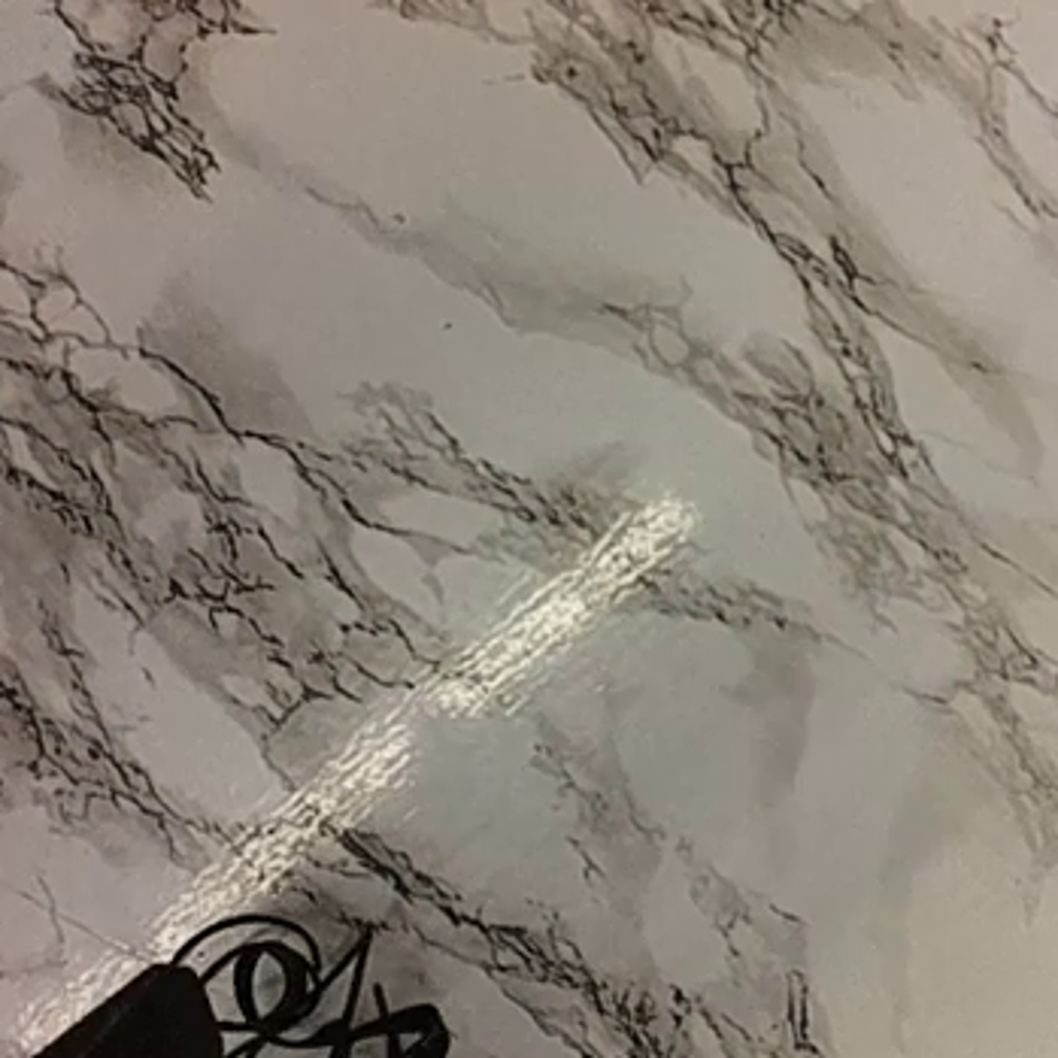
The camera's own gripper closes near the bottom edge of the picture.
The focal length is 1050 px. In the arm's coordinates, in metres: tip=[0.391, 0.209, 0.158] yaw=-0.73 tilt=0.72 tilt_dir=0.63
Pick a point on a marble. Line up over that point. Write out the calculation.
Marble: pixel (538, 377)
Going straight down, the gripper lands at: (534, 878)
Error right in the picture ≈ 0.000 m
Error up in the picture ≈ 0.123 m
Picture right, in the arm's axes = (cos(yaw), sin(yaw)) = (cos(-0.73), sin(-0.73)) = (0.745, -0.667)
Picture up, in the arm's axes = (-sin(yaw), cos(yaw)) = (0.667, 0.745)
Move = error right · picture right + error up · picture up = 0.000 · (0.745, -0.667) + 0.123 · (0.667, 0.745) = (0.082, 0.092) m
Target = tip + move = (0.391, 0.209) + (0.082, 0.092) = (0.473, 0.301) m
Distance to move = √(0.082² + 0.092²) = 0.123 m
Lined up before the move (within 0.02 m)? 0.123 ≥ 0.02, so no
